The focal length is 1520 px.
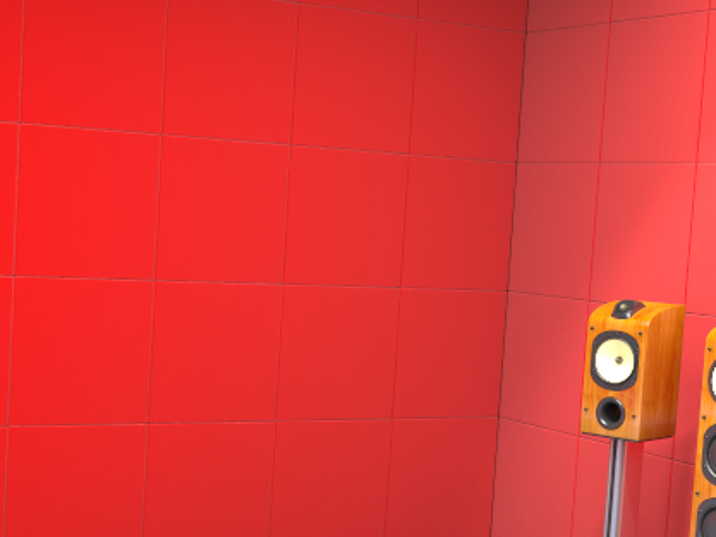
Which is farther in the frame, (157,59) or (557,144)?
(557,144)

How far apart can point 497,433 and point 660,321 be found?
156 centimetres

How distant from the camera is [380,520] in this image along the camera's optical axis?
227 inches

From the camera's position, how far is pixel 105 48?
16.7 feet

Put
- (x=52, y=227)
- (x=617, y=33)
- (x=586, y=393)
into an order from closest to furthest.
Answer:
(x=586, y=393) → (x=52, y=227) → (x=617, y=33)

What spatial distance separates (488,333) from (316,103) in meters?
1.16

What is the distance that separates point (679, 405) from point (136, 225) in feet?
6.35

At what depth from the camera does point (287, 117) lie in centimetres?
546

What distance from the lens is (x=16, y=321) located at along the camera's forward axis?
16.4ft

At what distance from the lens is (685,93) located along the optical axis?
204 inches

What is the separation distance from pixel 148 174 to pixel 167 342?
584 mm

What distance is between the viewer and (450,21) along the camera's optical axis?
5.79 metres

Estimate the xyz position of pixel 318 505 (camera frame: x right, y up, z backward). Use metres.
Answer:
(-0.15, -0.88, -5.63)

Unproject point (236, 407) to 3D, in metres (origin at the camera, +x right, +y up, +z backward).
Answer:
(-0.44, -0.50, -5.43)

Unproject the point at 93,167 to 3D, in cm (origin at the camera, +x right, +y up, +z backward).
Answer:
(-89, 34, -510)

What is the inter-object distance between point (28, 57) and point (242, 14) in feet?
2.61

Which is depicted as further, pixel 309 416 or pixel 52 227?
pixel 309 416

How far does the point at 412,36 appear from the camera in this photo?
18.7 ft

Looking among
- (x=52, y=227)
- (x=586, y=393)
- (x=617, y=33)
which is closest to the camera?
(x=586, y=393)

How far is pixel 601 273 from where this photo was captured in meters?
5.52

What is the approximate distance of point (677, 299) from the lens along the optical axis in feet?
17.0

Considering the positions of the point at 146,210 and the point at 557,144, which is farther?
the point at 557,144

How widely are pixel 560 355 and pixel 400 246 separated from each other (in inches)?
28.5
